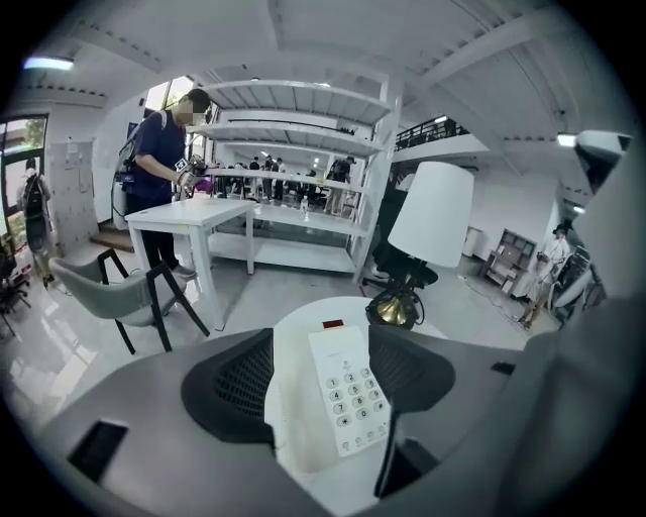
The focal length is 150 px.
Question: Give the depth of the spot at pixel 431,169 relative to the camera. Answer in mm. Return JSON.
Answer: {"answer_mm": 206}

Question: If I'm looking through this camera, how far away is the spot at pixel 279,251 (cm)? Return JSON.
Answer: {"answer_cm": 177}

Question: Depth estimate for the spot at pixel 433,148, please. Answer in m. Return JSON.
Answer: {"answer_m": 3.19}

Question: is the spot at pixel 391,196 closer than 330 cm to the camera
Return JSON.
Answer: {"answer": true}

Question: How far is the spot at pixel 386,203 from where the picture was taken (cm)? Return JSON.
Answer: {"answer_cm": 146}

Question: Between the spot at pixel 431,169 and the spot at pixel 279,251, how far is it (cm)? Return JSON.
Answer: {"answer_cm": 171}

